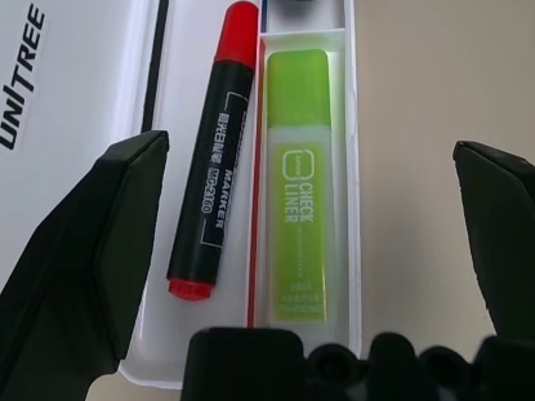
How wide is the marker seen at column 209, row 185 from the gripper's point of view?
1.7 cm
distance from camera to the lime-green highlighter?
20.1 cm
How long is it, the marker seen at column 209, row 185?
12.6 cm
